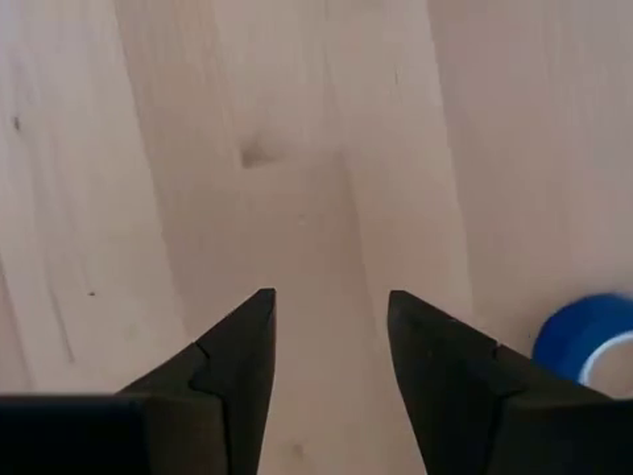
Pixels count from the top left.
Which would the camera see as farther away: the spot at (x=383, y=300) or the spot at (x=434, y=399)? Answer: spot at (x=383, y=300)
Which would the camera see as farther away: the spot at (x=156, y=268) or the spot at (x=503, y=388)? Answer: spot at (x=156, y=268)
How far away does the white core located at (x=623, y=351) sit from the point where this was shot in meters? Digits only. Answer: 0.195
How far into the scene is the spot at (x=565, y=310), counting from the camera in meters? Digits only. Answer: 0.196
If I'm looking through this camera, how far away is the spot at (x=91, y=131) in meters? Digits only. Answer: 0.208
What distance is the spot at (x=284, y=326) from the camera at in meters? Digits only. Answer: 0.209
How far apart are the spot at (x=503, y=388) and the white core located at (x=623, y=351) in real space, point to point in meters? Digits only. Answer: 0.175
